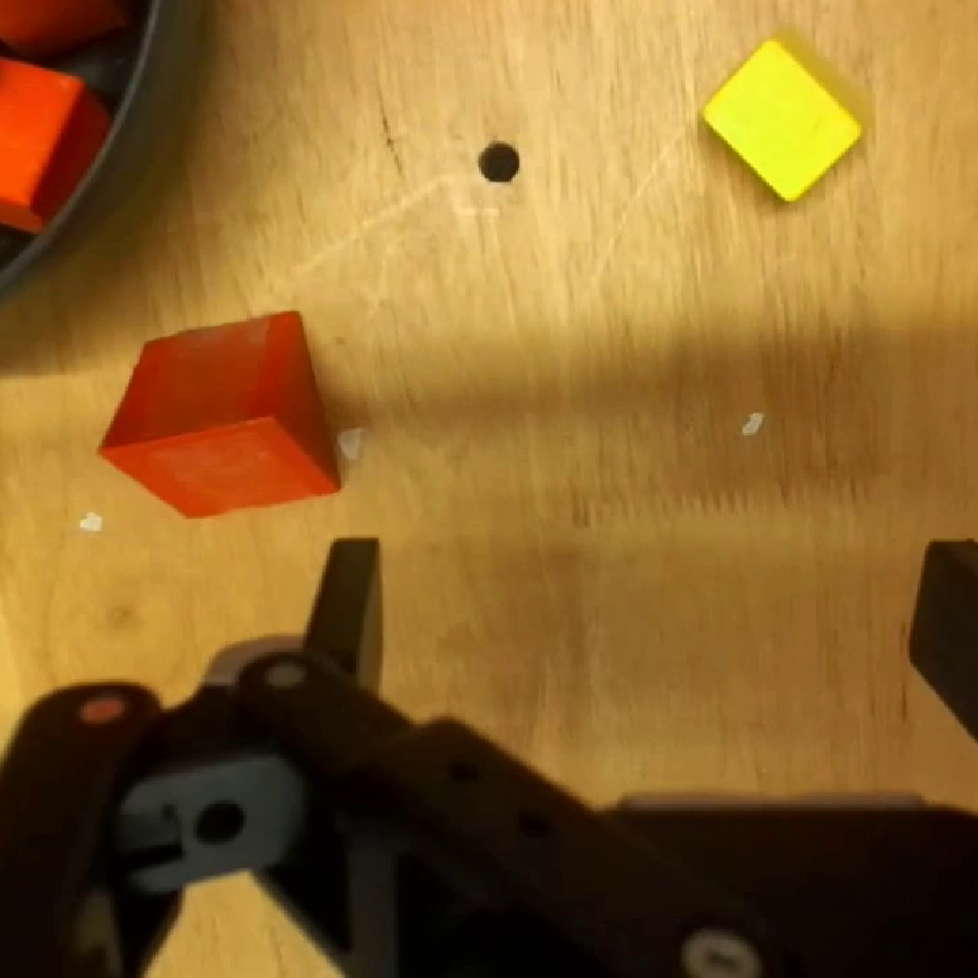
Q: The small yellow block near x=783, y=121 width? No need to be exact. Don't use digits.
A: Twenty-nine millimetres.
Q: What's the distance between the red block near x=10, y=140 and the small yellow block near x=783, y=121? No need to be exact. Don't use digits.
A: One hundred sixty-five millimetres.
